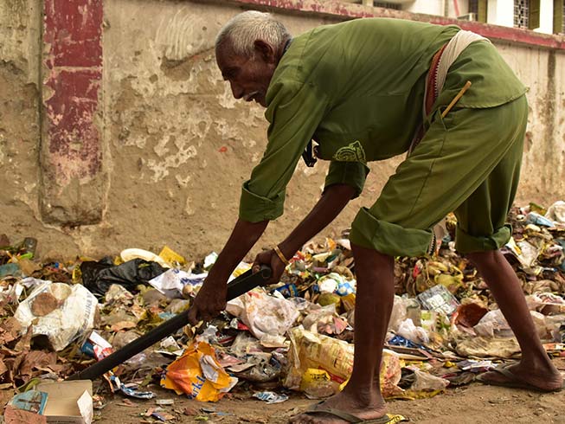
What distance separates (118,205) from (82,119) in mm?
660

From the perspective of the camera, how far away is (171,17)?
5320 millimetres

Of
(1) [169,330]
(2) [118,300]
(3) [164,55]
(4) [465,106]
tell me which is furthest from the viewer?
(3) [164,55]

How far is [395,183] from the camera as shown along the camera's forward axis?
2.49 metres

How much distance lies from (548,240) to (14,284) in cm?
395

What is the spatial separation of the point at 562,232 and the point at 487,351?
2.69m

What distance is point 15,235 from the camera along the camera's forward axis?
16.2 ft

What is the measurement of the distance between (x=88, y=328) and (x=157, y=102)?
7.03 ft

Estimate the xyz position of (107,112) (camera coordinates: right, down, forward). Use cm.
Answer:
(-125, -71, 513)

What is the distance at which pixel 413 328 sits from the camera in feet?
12.5

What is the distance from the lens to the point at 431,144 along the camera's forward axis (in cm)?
247

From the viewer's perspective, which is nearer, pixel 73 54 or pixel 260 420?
pixel 260 420

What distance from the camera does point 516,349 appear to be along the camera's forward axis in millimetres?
3529

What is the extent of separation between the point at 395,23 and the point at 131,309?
2.45 meters

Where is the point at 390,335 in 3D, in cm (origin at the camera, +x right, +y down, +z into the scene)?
(56, 64, 375)

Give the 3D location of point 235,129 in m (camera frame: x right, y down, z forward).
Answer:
(-0.36, -0.65, 5.62)

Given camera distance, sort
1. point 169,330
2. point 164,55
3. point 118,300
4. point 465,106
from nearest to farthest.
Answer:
point 465,106
point 169,330
point 118,300
point 164,55

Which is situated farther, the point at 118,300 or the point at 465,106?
the point at 118,300

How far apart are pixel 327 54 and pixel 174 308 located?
7.23 feet

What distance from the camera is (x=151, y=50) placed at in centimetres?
527

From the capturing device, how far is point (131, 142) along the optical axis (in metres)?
5.22

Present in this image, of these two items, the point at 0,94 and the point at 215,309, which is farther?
the point at 0,94

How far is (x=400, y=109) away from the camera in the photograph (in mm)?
2586
